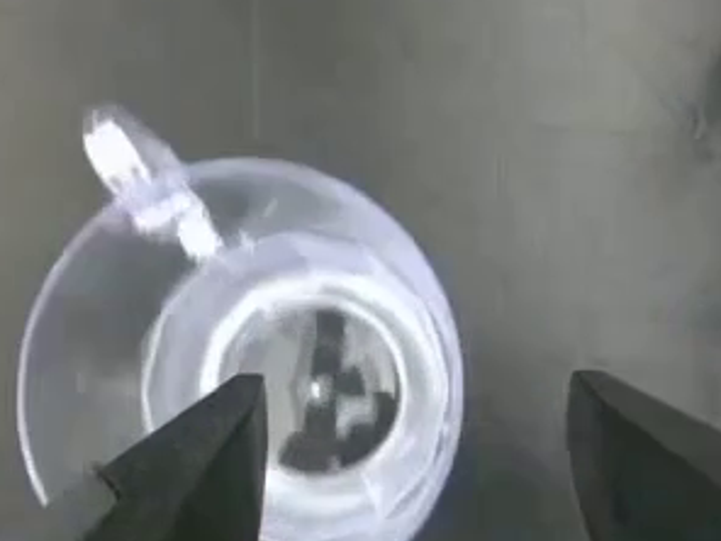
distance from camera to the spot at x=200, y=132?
Roughly 219 millimetres
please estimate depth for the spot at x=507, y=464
Roughly 192 millimetres
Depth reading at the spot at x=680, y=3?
Roughly 205 millimetres
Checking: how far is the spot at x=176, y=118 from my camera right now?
Roughly 221 millimetres
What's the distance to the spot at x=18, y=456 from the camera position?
Roughly 212 millimetres
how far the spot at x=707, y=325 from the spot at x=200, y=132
Roughly 141 millimetres
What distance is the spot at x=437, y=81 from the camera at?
Roughly 211 millimetres
